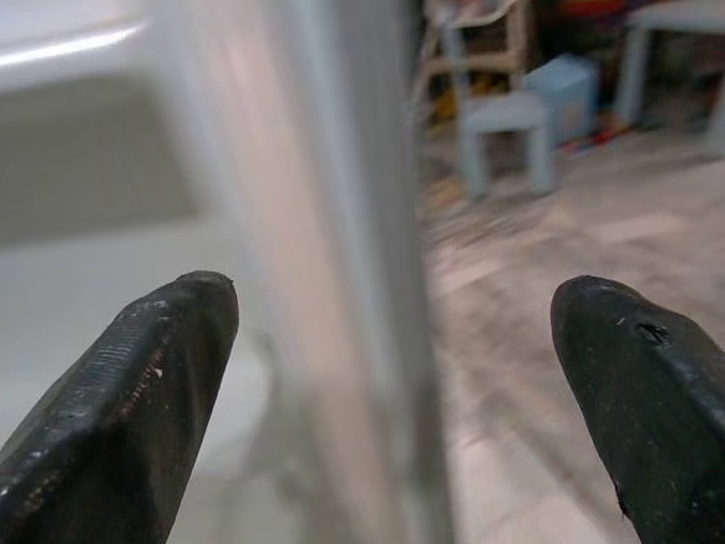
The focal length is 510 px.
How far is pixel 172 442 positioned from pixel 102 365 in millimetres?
15

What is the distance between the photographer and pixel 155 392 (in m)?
0.07

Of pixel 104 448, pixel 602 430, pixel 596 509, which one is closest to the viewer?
pixel 104 448

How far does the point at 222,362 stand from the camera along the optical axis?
0.10 m

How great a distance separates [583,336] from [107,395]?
0.08 meters

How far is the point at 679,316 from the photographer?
0.08 metres

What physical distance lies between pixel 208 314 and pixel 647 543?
0.246 ft

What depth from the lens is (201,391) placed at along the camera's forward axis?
8.0 cm

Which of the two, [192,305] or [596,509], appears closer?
[192,305]

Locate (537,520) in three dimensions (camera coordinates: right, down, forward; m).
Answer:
(0.299, 0.426, 0.863)

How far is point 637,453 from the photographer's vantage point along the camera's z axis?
0.239 ft

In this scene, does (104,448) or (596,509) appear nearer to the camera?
(104,448)

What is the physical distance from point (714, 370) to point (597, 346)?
20 mm

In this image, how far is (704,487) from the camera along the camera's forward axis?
2.38 inches

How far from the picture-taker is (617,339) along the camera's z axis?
78 mm

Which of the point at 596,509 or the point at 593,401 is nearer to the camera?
the point at 593,401

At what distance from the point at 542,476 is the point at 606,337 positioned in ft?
3.11

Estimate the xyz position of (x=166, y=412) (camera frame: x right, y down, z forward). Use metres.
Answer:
(-0.026, 0.019, 0.068)

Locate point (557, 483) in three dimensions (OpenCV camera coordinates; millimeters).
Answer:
(347, 378, 901)

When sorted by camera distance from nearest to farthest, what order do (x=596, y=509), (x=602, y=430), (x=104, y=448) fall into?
(x=104, y=448)
(x=602, y=430)
(x=596, y=509)

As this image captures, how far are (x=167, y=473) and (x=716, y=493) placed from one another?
6.9 centimetres

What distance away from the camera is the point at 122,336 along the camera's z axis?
6.8 cm

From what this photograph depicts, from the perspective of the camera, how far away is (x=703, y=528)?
61 mm
